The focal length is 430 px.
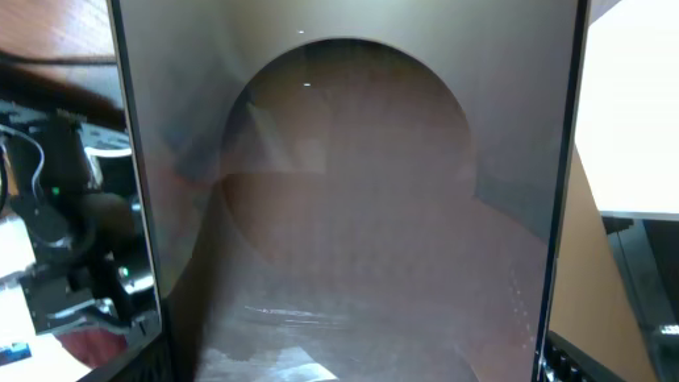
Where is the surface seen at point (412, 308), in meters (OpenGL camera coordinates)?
(0.015, -0.024, -0.085)

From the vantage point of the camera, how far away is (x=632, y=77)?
0.700 metres

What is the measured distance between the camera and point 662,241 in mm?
809

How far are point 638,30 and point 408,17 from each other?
78.0 centimetres

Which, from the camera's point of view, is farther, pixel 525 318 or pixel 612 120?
pixel 612 120

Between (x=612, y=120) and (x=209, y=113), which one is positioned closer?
(x=209, y=113)

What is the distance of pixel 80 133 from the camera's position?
1.430ft

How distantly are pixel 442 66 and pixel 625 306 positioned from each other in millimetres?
1053

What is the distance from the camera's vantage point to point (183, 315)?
8.9 cm

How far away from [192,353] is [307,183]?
0.045m

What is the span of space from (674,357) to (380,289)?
1.086 metres

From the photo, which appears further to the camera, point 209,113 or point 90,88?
point 90,88

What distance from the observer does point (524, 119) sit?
0.073 m

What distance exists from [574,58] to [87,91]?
494 millimetres

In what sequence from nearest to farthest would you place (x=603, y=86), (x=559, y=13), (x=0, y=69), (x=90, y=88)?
(x=559, y=13), (x=0, y=69), (x=90, y=88), (x=603, y=86)

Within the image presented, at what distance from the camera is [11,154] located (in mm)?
396

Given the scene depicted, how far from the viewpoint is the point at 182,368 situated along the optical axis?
92 mm

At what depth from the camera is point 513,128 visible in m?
0.074

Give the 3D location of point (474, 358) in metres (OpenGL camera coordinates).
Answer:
(0.028, -0.035, -0.086)

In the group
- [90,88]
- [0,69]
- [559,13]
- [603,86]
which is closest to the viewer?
[559,13]

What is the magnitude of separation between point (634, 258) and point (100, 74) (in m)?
1.008

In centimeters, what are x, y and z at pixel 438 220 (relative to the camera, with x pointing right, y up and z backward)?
(1.9, -0.6, -7.9)

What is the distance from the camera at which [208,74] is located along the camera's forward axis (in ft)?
0.251
